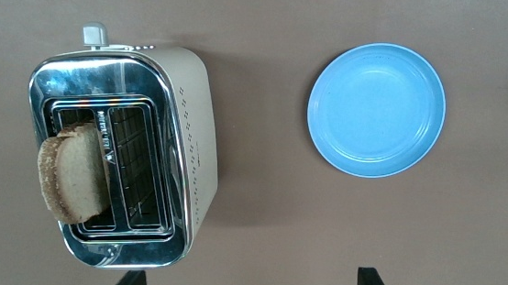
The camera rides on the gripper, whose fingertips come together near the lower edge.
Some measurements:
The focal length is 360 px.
[request] Which way should the end effector shift to line up with the toaster at (144,95), left or right?
[reply] Left
[request] How much farther forward along the gripper's axis is the blue plate at (377,101) than the fingertips, in centimeters?
[reply] 37.1 cm
[request] Tell me the horizontal and vertical moves to align the end effector with the blue plate at (377,101). Give it in centimeters.
[reply] Right 15.8 cm, up 8.9 cm
[request] Up-down offset from the TCP line to the slice at (73,182), per the wrist camera, in centimeters?
[reply] Up 0.4 cm
